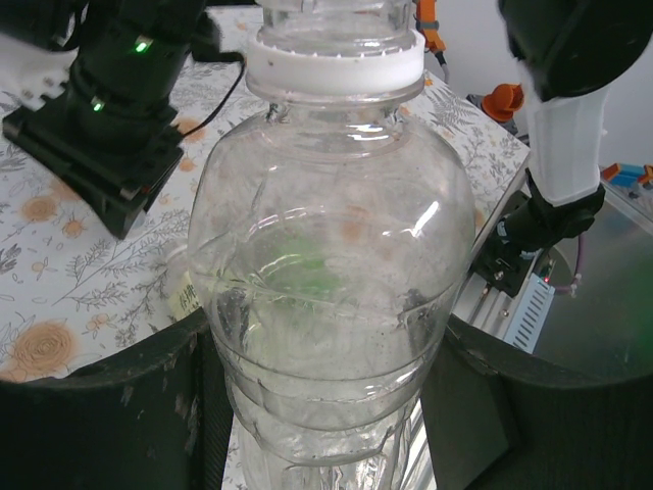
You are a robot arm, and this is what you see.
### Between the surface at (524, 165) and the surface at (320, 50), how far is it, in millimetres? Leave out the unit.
736

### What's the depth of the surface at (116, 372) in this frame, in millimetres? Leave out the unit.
74

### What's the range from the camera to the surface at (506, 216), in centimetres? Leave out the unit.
57.6

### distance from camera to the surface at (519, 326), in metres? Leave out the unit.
0.507

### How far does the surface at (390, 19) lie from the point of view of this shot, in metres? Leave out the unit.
0.068

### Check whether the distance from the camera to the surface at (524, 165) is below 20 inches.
no

